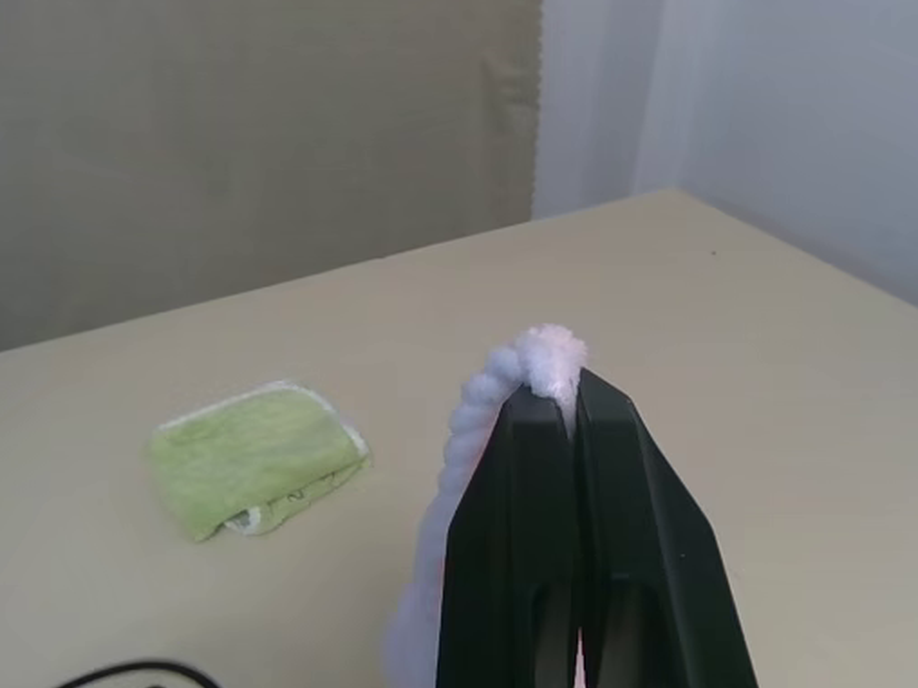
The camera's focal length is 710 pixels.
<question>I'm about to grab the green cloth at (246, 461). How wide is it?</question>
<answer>approx. 16.3 centimeters</answer>
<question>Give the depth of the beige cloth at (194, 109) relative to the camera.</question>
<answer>approx. 121.8 centimeters</answer>
